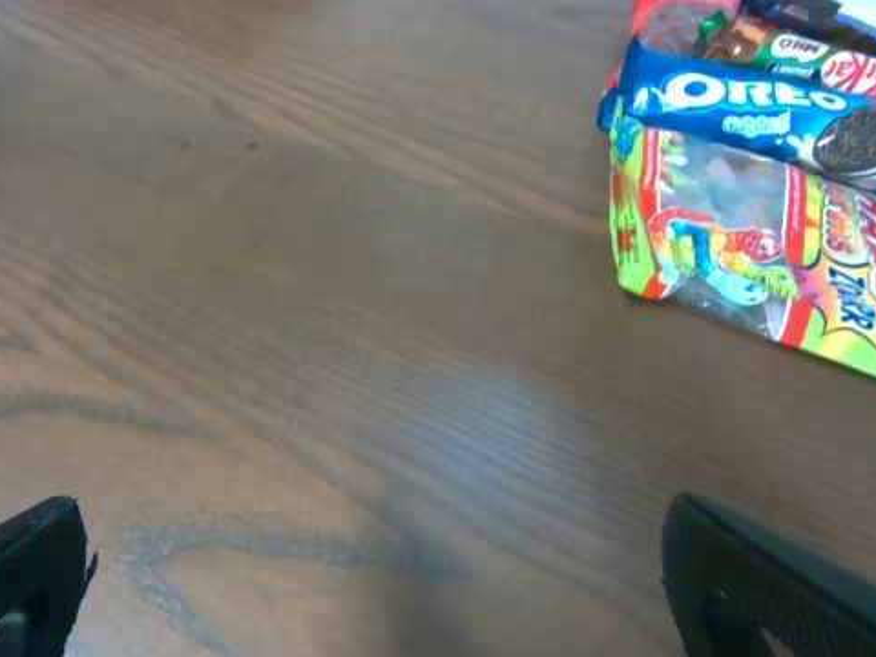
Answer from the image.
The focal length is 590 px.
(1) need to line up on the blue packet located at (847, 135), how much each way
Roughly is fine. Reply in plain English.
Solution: Move 246 mm to the right and 35 mm up.
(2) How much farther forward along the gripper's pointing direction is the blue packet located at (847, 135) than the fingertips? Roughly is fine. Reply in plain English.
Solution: 244 mm along the approach axis.
